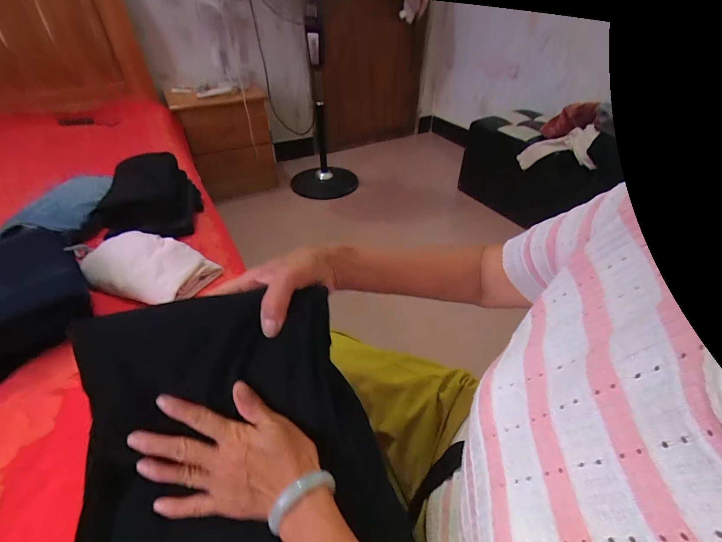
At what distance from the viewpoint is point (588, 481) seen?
17.3 cm

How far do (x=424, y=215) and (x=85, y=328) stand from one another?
1.813 m

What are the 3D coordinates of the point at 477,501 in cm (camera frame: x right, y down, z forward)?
(8.3, 16.4, 23.6)

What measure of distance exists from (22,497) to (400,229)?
1.699m

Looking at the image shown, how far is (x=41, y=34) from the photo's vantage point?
140.7 centimetres

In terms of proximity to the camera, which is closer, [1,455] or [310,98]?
[1,455]

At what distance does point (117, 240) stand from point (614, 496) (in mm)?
823

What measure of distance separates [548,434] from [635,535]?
0.060m

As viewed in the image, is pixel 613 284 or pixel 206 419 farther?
pixel 206 419

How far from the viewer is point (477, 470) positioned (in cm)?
24.8

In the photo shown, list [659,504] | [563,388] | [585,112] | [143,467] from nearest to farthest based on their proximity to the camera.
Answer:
[659,504] < [563,388] < [143,467] < [585,112]

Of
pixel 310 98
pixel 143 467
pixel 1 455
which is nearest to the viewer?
pixel 143 467

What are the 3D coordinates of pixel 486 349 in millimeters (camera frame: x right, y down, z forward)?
(265, 166, 703)

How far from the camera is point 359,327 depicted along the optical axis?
26.53 inches

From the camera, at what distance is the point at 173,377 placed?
317 millimetres

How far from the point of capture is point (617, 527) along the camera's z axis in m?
0.154

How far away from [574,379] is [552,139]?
149.1 centimetres

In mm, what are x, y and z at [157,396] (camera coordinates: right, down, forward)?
(-193, 119, 315)

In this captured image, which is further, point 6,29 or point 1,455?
point 6,29

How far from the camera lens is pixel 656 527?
0.468ft

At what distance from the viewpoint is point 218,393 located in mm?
325

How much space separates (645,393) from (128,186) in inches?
37.79

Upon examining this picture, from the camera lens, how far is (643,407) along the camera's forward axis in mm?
166
